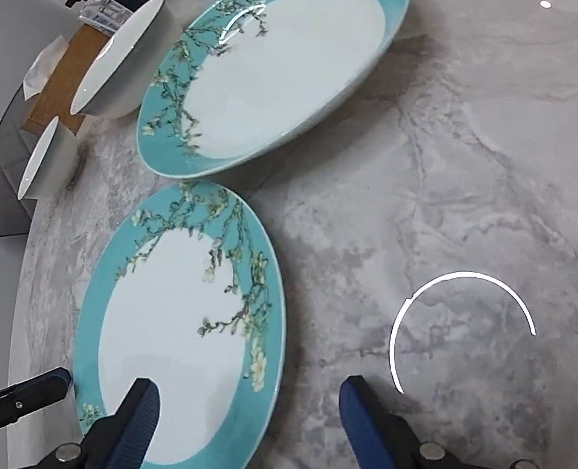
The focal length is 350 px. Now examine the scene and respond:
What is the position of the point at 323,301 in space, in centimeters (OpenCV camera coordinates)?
(1.4, 2.7, 14.2)

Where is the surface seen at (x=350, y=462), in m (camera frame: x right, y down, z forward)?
(0.025, 0.082, 0.109)

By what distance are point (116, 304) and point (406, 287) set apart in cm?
19.2

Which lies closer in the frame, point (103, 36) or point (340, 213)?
point (340, 213)

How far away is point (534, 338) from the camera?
0.09m

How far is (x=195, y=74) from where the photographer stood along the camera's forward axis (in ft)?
0.91

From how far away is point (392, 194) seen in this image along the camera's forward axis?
0.14 meters

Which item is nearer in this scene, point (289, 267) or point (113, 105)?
point (289, 267)

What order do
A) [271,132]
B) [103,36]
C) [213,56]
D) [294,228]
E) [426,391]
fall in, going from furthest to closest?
[103,36] > [213,56] > [271,132] > [294,228] > [426,391]

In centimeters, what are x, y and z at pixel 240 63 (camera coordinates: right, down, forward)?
(-3.3, -13.5, 25.1)

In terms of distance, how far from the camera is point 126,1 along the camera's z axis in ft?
1.52

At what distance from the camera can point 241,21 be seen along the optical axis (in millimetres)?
278

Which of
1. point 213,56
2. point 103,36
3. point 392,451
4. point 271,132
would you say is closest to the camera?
point 392,451

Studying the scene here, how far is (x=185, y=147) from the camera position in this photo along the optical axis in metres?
0.22

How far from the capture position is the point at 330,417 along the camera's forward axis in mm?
121

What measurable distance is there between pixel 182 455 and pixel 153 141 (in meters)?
0.20

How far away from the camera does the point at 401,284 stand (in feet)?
0.41

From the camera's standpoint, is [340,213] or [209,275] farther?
[209,275]

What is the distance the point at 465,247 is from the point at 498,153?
0.144ft

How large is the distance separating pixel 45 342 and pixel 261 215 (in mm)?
301

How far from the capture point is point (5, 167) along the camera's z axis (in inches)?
27.24

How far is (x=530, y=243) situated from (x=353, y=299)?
0.07 meters

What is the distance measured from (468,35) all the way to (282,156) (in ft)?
0.42
